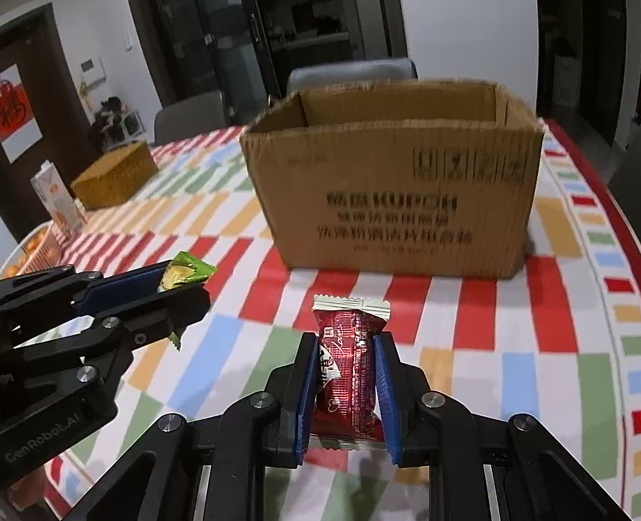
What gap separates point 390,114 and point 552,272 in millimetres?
242

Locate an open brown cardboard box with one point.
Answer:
(397,193)

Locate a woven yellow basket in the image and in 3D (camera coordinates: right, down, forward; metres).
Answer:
[113, 173], at (-0.483, -0.196, 0.581)

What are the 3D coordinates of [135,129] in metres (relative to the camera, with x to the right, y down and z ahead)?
(-1.365, -0.937, 1.813)

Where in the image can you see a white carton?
(54, 196)

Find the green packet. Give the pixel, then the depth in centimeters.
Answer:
[188, 272], 13.3 centimeters

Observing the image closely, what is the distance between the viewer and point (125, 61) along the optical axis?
1487 mm

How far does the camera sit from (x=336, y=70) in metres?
0.723

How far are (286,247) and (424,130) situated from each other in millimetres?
176

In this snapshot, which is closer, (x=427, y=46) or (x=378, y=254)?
(x=378, y=254)

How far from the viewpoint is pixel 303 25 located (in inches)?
115.27

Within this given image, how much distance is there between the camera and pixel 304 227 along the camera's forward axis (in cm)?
27.7

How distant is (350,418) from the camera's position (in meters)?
0.097

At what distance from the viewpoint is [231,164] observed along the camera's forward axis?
1.930 feet

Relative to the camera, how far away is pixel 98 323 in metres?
0.091

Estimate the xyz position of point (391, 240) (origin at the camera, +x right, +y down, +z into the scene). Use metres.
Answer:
(0.060, -0.017, 0.258)

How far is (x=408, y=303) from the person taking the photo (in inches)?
10.50

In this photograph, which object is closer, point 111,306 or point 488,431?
point 488,431

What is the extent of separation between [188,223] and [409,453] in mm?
471

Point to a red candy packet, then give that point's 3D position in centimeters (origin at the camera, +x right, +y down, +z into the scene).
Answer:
[348,372], at (0.9, 3.9, 10.4)

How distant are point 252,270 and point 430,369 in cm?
21.9

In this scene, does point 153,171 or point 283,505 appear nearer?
point 283,505
